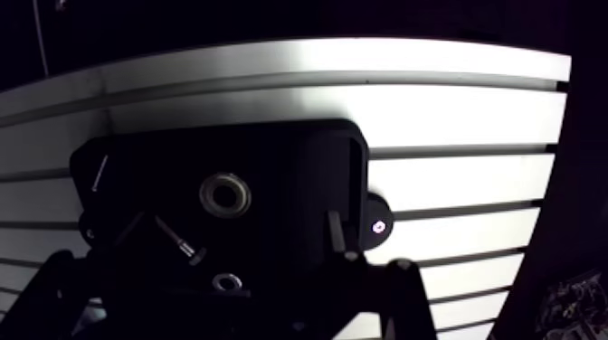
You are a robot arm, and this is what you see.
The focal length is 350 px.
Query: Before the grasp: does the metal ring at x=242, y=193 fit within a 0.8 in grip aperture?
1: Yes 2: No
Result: 2
